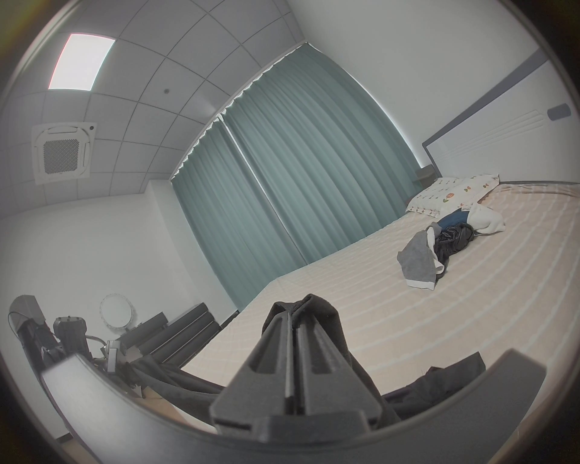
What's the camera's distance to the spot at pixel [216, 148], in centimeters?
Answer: Approximately 209.5 centimeters.
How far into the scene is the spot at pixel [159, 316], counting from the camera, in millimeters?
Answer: The depth is 1568 millimeters.
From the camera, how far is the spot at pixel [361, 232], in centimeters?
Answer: That's 166.7 centimeters.
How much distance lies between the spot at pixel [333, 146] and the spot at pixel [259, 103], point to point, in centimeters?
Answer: About 119.0 centimeters, straight-line.
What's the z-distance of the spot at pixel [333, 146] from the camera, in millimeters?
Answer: It's about 1572 millimeters away.
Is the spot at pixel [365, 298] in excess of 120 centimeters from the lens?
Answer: no
